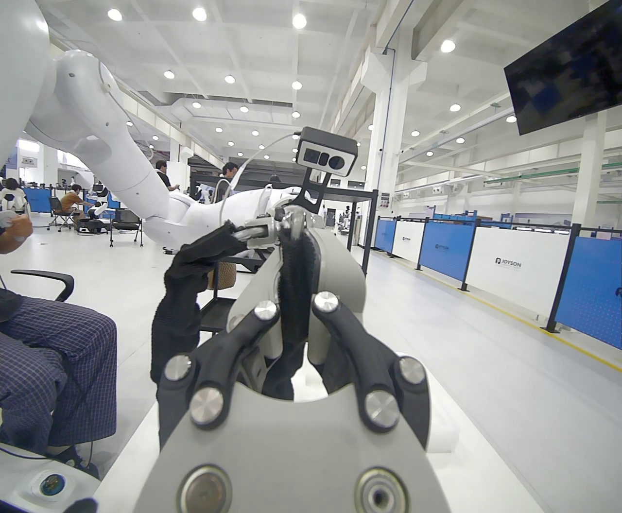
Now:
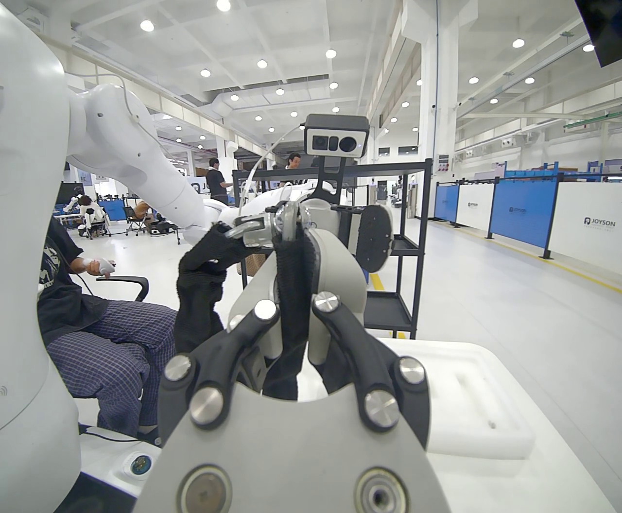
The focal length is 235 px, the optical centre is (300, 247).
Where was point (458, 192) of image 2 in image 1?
[395, 227]
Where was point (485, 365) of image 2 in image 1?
hidden
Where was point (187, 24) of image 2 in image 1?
[158, 23]
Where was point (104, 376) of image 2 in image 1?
[12, 381]
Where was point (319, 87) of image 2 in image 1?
[282, 113]
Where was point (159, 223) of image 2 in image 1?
[90, 221]
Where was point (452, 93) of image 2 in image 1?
[397, 140]
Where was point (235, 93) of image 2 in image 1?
[198, 101]
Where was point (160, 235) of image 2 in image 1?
[89, 235]
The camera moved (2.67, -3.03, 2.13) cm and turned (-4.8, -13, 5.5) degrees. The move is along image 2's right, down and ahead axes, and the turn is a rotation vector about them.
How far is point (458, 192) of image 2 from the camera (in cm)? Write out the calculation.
Same point in image 1: (395, 227)
Lens distortion: too large to triangulate
Depth by eye ≈ 474.3 cm
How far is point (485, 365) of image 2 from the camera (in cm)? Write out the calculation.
Same point in image 1: hidden, so can't triangulate
Depth by eye ≈ 44.1 cm
